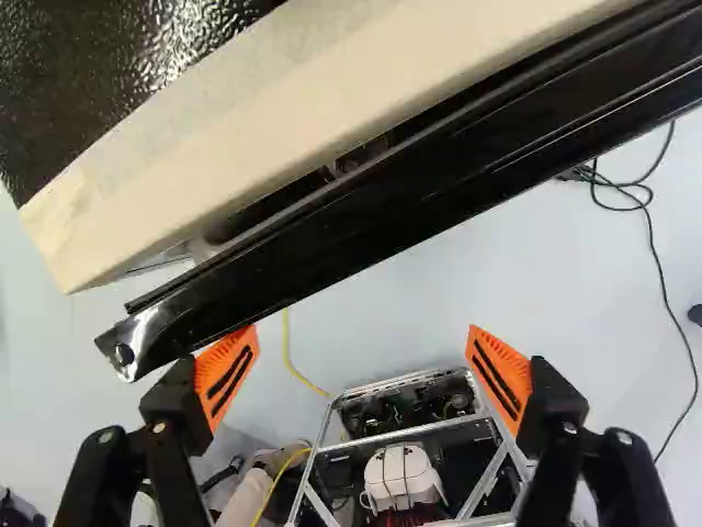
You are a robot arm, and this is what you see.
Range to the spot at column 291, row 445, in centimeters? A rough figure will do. ~117 centimeters
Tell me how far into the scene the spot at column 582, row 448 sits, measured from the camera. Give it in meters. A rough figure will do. ~0.10 meters
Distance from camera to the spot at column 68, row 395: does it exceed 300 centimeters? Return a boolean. false
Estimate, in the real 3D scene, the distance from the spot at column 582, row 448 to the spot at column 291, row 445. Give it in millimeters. ~1344 millimeters
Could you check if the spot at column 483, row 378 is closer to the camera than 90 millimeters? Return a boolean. false
